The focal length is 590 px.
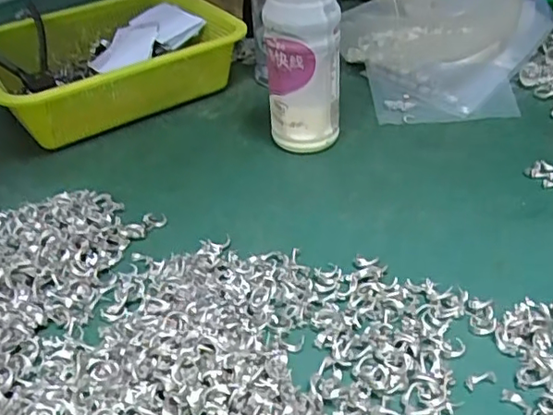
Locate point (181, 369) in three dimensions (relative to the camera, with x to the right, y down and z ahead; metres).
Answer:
(-0.057, 0.097, 0.360)

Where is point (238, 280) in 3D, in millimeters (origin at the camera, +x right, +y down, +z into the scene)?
(-28, 53, 432)

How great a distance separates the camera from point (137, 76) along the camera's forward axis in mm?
595

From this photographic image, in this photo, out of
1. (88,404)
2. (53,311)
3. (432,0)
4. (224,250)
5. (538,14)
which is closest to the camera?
(88,404)

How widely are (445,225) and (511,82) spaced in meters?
0.27

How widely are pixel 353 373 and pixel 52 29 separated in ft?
1.70

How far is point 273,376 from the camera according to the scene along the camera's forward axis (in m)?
0.36

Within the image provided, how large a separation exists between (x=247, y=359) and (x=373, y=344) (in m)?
0.08

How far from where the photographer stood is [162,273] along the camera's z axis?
44.0 centimetres

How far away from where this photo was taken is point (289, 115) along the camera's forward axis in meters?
0.55

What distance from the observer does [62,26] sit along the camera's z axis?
0.67 metres

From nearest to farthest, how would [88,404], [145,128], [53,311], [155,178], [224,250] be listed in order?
[88,404]
[53,311]
[224,250]
[155,178]
[145,128]

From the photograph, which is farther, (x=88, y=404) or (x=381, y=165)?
(x=381, y=165)

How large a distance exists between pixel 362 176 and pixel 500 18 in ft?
1.18

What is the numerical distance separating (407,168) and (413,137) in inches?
2.16

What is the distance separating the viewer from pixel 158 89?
63.3 cm

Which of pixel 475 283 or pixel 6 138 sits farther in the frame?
pixel 6 138

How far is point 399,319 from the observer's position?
1.316 feet

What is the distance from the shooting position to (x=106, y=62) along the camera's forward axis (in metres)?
0.67

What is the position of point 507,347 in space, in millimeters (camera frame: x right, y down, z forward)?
(150, 91, 378)

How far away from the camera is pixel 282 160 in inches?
22.46

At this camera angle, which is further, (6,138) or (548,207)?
(6,138)

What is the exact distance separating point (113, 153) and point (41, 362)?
9.72 inches
